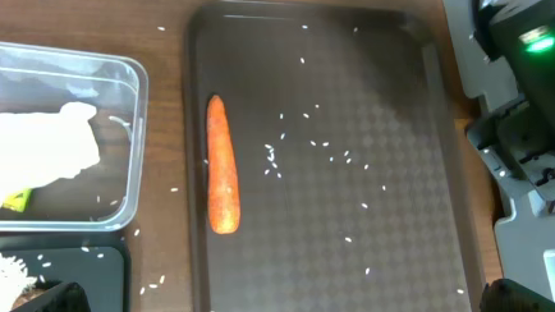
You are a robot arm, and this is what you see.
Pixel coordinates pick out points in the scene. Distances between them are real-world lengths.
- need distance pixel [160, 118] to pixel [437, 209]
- I get 12.2in.
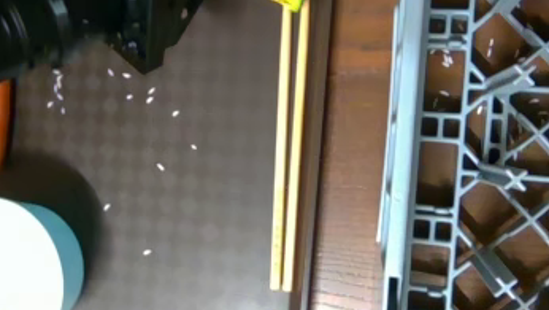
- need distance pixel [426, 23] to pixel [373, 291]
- I get 7.4in.
